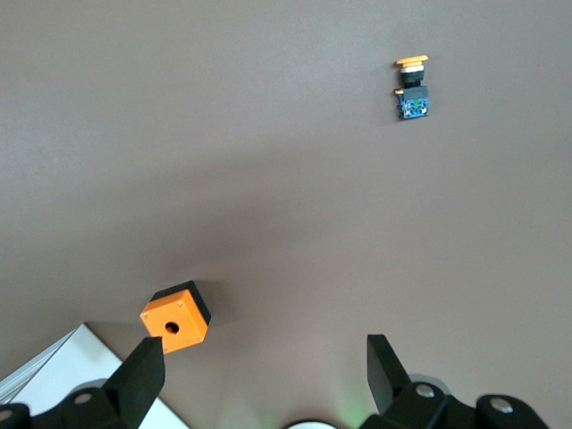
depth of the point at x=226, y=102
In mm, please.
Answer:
480mm
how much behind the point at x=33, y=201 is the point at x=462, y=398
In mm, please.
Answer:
112mm
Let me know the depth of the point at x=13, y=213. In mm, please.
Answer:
527mm
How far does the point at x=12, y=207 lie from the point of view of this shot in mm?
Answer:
525mm
